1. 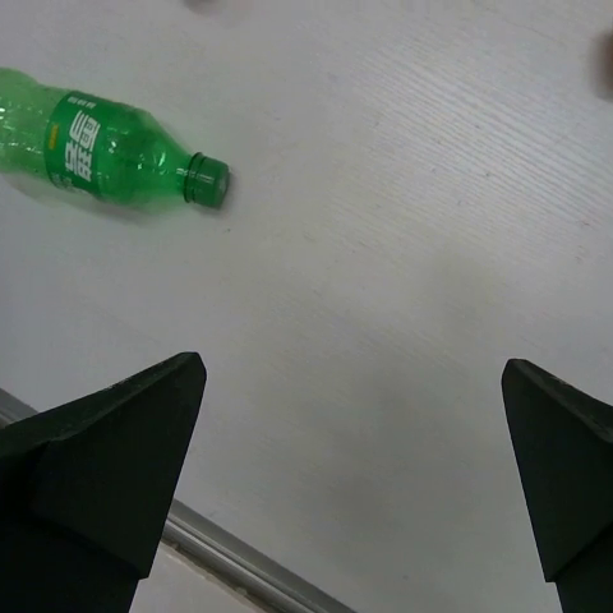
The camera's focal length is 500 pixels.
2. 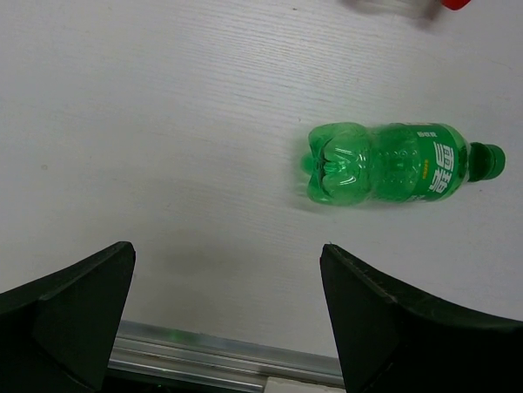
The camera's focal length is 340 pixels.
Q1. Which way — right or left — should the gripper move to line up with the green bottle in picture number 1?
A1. Left

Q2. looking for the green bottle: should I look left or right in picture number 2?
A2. Right

